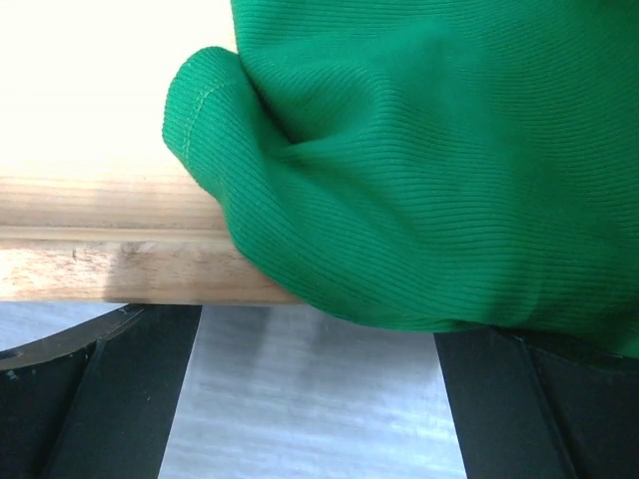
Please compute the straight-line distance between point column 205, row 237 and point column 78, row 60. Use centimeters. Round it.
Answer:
Somewhere around 9 cm.
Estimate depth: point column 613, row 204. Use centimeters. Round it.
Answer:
11 cm.
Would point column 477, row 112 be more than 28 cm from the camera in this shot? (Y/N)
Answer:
N.
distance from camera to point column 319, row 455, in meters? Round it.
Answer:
Point column 319, row 455 sits about 0.16 m away.
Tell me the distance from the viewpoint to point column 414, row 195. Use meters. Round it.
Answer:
0.10 m from the camera.
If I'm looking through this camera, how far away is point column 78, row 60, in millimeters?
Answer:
Roughly 136 mm from the viewpoint.
